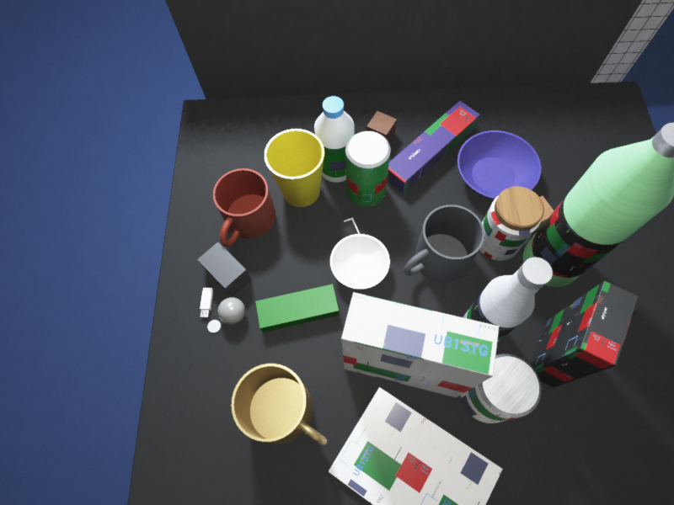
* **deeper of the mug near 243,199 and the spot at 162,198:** the spot at 162,198
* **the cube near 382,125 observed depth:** 0.800 m
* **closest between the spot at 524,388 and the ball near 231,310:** the spot at 524,388
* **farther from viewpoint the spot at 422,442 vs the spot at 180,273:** the spot at 180,273
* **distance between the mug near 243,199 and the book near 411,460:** 0.479 m
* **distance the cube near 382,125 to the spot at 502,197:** 0.258 m
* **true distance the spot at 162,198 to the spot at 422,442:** 1.463 m
